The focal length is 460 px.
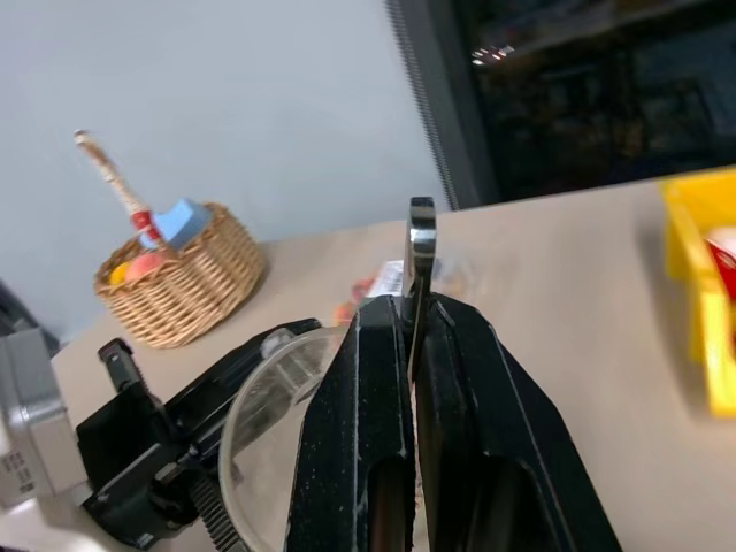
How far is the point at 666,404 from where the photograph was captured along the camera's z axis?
0.911 ft

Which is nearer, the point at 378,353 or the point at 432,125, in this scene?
the point at 378,353

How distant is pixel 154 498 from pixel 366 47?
0.65 metres

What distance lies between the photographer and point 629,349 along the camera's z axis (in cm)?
31.9

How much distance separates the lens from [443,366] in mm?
70

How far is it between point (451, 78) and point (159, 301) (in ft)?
1.71

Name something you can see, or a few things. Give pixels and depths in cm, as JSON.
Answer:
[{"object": "spoon", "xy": [419, 247], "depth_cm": 7.1}]

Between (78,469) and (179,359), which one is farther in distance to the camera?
(179,359)

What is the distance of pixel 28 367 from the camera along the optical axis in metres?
0.13

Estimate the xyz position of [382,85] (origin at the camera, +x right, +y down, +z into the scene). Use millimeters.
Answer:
(31, -286, 685)

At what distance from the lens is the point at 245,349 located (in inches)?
7.28

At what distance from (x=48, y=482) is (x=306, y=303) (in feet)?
1.28

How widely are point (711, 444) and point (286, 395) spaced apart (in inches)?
9.47

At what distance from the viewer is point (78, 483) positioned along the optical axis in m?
0.14

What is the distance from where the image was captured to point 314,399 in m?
0.07

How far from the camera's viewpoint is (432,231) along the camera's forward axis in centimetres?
7.1

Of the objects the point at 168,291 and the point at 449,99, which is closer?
the point at 168,291

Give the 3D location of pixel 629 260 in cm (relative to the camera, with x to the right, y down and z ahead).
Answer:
(23.0, -1.3, 39.0)
